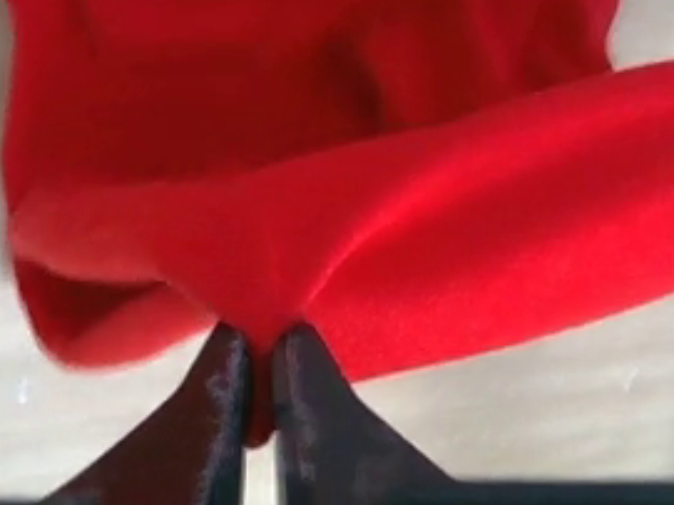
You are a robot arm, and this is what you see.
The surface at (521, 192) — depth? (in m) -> The camera is 0.19 m from the surface at (521, 192).
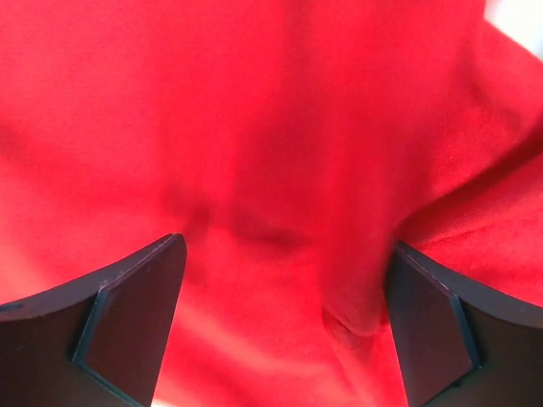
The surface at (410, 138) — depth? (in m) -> The camera is 0.12 m from the surface at (410, 138).
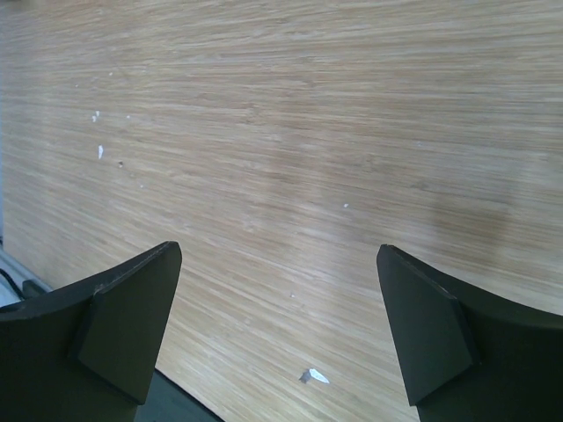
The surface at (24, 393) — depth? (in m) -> The camera is 0.07 m from the surface at (24, 393).
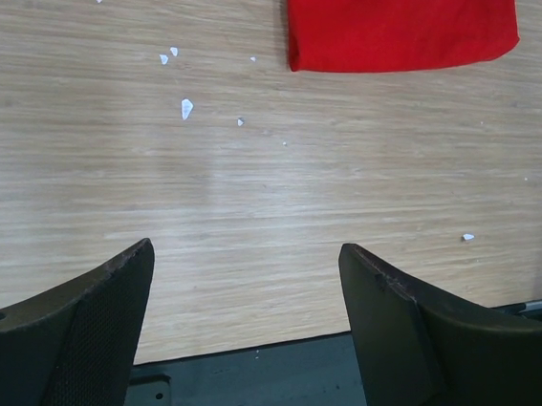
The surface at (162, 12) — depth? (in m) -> The camera is 0.29 m from the surface at (162, 12).
